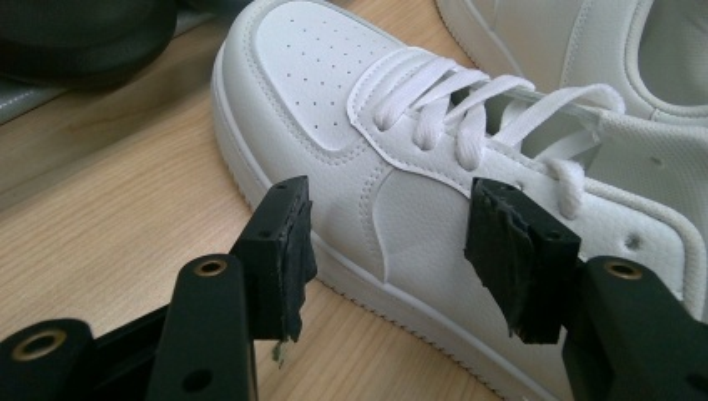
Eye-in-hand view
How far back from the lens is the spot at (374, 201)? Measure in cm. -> 13.0
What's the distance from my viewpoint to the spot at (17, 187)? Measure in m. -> 0.149
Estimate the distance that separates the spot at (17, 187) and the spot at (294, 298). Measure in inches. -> 5.7
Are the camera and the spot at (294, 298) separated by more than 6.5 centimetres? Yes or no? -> yes
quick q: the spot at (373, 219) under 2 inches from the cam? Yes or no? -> no
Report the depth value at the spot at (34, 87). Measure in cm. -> 16.1
